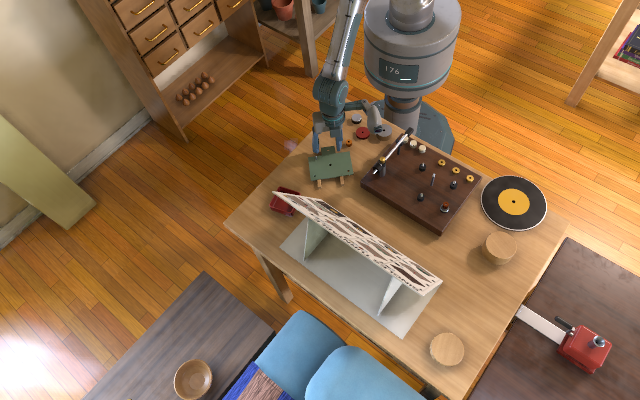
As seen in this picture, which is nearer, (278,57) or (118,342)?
(118,342)

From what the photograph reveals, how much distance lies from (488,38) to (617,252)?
143.2 centimetres

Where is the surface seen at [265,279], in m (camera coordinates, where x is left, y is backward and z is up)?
(0.254, -2.092, -0.370)

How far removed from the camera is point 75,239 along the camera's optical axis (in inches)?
90.04

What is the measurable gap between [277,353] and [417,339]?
0.393 m

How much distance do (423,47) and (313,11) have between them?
1.290 m

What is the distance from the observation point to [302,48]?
250.8 centimetres

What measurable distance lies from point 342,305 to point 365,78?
1.768 metres

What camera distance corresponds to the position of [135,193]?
94.13 inches

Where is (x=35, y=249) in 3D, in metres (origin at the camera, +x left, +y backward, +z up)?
(1.444, -2.279, -0.251)

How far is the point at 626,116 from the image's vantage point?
2350 mm

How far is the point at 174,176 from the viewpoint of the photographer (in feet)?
7.945

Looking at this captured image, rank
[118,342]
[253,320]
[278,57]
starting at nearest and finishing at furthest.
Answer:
[253,320] → [118,342] → [278,57]

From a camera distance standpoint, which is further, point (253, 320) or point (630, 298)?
point (253, 320)

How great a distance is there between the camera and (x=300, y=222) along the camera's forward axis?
132.3cm

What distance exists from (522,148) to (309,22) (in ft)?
4.212

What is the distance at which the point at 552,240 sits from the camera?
122.8 cm

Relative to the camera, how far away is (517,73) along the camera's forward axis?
8.386 feet

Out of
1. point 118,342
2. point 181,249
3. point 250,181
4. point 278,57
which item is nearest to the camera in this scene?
point 118,342

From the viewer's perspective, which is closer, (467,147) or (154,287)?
(154,287)

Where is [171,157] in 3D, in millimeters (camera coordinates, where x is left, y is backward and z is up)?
(822, -2486, 235)

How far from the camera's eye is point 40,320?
2.093m

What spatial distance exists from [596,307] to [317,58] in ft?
6.830
